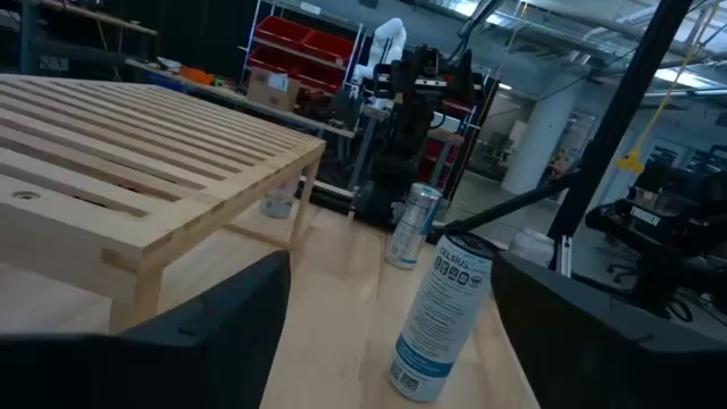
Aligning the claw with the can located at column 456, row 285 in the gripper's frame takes 2.5 inches right and 4.3 inches down.
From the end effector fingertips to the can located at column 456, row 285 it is 8.3 inches.
